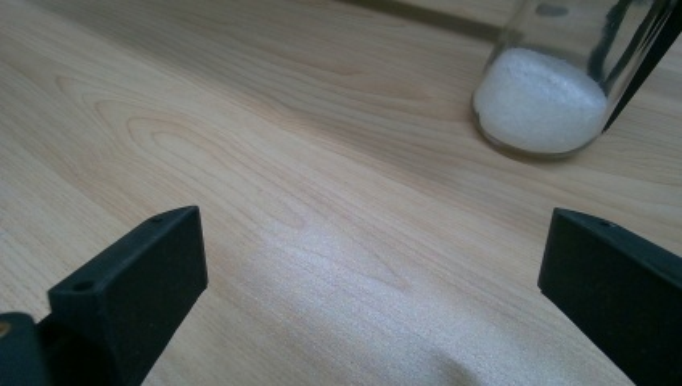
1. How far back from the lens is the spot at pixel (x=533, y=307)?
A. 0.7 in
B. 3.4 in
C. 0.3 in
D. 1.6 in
B.
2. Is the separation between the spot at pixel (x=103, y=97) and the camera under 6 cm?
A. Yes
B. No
B.
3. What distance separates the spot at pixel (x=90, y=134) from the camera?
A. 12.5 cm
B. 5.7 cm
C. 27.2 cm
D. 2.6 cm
A.
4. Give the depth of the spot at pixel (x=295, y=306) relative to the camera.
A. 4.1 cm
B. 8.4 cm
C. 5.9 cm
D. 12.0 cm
B.
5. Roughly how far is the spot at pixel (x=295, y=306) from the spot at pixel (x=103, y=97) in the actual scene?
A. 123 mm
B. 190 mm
A.
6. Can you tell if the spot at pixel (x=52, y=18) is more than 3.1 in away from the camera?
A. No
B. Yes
B.
